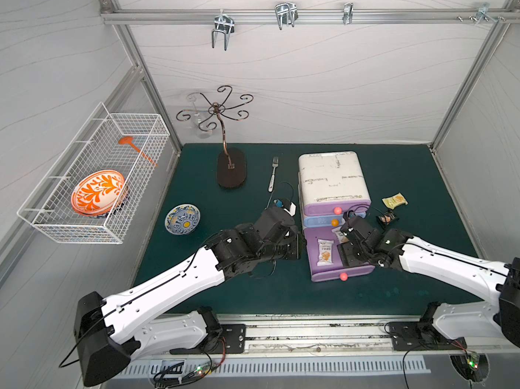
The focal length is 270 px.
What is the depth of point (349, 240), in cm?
67.0
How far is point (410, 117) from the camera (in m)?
1.16
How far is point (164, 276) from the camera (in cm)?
45.5
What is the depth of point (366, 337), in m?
0.77
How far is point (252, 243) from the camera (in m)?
0.54
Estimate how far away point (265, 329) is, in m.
0.77
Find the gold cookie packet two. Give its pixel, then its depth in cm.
(392, 202), 103.1 cm
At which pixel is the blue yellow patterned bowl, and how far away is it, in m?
(182, 219), 0.975 m
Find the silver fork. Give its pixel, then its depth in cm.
(275, 163), 116.2 cm
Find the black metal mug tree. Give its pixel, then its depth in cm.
(231, 166), 112.9 cm
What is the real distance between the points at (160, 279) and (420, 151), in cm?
115.9
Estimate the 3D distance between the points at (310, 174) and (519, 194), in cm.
62.9
